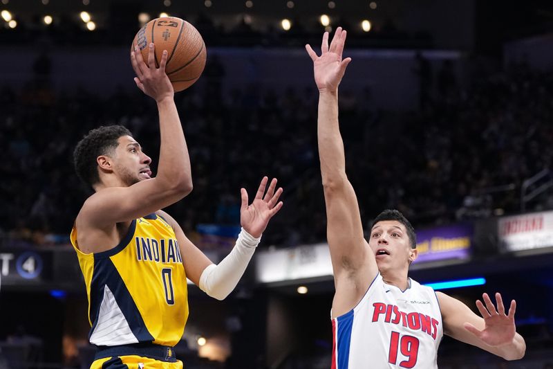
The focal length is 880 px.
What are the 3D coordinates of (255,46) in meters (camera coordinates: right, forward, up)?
(-0.59, 24.58, 3.83)

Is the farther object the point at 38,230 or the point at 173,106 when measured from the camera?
the point at 38,230

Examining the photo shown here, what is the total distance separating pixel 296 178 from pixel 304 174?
239 mm

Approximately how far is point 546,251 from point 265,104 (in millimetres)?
10844

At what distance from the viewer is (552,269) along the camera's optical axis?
15.9 metres

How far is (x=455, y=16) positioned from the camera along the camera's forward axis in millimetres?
26000

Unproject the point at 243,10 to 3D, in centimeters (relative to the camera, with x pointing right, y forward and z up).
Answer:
(-106, 2848, 562)

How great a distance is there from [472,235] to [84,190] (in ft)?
28.7

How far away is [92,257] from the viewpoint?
421 cm

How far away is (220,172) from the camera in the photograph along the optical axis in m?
19.9

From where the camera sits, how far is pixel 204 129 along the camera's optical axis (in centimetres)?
2169

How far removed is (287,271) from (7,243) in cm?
542

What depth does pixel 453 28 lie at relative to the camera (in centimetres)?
2594

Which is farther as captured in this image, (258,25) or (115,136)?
(258,25)

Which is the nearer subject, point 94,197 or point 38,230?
point 94,197

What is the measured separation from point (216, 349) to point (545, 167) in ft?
29.3

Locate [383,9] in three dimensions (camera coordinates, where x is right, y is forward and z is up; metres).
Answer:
(3.45, 28.50, 5.65)

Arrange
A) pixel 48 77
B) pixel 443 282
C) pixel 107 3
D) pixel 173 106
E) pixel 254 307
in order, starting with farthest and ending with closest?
1. pixel 107 3
2. pixel 48 77
3. pixel 254 307
4. pixel 443 282
5. pixel 173 106

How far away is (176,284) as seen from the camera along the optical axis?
4.31 metres

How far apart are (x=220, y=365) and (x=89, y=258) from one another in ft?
50.0

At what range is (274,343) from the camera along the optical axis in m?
20.3

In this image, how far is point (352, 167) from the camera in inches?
769

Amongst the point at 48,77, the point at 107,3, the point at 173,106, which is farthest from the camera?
the point at 107,3
